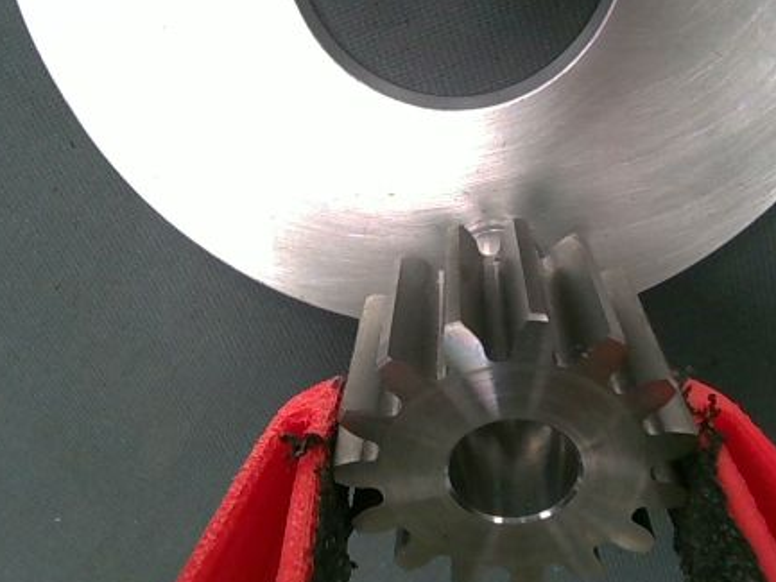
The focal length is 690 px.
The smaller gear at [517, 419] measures 1.6 in across.
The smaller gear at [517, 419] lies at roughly 3.0 in from the camera.
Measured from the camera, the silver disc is 4.1 in away.
